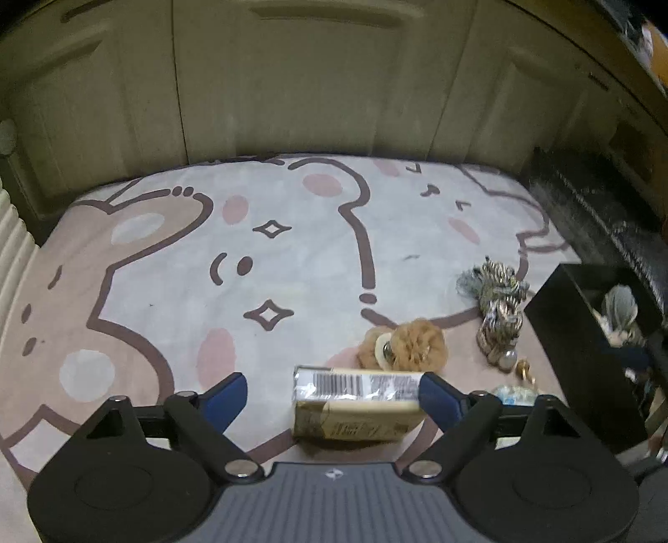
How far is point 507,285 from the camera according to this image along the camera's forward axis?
23.2cm

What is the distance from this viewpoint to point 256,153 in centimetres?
37.0

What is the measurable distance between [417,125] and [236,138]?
9.71 inches

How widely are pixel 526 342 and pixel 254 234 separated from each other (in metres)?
0.278

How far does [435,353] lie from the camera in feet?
0.674

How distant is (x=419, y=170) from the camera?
39.3 centimetres

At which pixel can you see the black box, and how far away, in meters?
(585, 354), 0.197 meters

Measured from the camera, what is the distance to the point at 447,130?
38.6 centimetres

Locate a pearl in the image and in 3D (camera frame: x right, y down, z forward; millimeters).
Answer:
(508, 360), at (142, 44, 223)

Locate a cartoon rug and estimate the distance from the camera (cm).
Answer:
[250, 270], 26.0 cm

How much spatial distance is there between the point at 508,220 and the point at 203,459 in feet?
1.427

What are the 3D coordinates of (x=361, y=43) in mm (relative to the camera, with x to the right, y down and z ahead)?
(32, -303, 264)

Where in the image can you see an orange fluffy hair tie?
(409, 345)

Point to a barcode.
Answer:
(337, 384)

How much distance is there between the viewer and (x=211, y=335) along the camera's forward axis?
220 millimetres

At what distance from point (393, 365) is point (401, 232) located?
0.542 ft

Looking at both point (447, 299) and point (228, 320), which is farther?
point (447, 299)

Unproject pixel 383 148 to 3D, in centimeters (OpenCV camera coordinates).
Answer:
(7.2, -22.5, 40.1)

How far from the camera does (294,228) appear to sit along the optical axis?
297 mm

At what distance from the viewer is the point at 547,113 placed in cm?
35.5

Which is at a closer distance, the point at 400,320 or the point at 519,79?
the point at 400,320

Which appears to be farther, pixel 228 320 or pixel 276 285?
pixel 276 285
